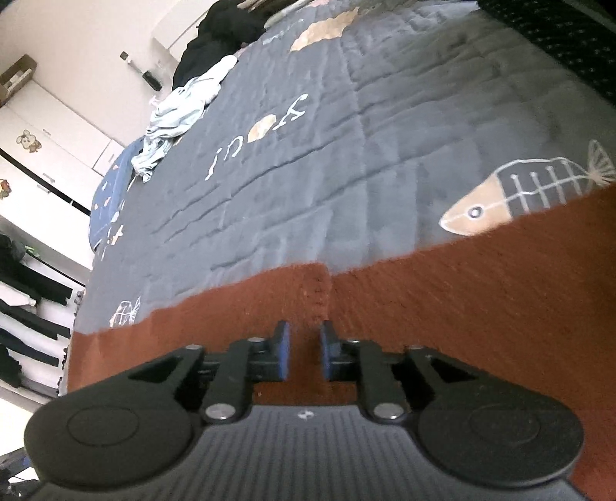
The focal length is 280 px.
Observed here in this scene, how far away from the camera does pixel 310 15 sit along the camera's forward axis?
697mm

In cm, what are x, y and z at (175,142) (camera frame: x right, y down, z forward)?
(-39.4, -35.7, 75.6)

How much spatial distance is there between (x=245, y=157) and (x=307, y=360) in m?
0.303

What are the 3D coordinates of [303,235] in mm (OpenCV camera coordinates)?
(-2, -21, 236)

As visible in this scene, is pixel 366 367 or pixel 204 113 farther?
pixel 204 113

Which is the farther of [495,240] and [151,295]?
[151,295]

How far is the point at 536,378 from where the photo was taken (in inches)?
3.61

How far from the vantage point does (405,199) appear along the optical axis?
0.624ft

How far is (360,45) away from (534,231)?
1.337 ft

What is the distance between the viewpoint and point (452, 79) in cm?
21.0

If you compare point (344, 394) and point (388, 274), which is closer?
point (344, 394)

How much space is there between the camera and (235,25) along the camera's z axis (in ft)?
2.961

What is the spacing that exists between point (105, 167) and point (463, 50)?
2.540 meters

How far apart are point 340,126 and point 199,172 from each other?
293 mm

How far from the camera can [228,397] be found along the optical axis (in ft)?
0.201

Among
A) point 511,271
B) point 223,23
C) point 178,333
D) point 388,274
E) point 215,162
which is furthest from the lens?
point 223,23

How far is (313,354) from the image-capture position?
16.9cm

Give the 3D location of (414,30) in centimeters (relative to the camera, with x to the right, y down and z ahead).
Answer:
(15.6, -32.9, 29.2)

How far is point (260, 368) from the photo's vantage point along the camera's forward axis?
0.087 metres

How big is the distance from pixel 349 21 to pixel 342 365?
2.244ft

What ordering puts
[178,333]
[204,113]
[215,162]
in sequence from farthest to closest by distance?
[204,113] → [215,162] → [178,333]

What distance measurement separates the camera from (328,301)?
18.1 centimetres

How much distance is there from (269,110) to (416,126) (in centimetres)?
28.5
